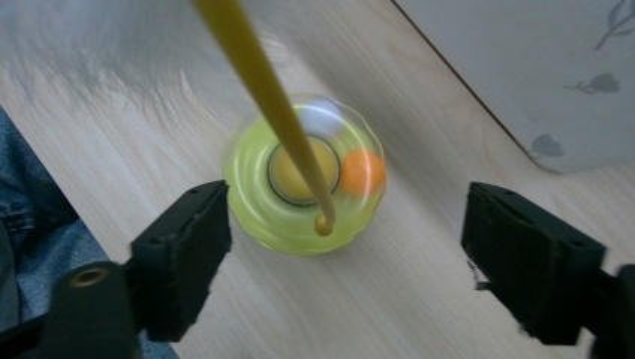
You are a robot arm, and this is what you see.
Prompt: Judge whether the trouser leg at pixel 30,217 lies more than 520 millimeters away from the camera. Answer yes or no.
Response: No

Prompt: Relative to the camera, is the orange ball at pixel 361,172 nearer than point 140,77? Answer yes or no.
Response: Yes

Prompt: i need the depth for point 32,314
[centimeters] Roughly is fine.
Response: About 23 centimeters

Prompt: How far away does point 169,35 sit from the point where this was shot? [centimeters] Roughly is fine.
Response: About 23 centimeters

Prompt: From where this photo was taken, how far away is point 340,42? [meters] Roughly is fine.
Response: About 0.24 meters

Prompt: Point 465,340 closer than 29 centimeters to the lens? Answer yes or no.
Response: Yes

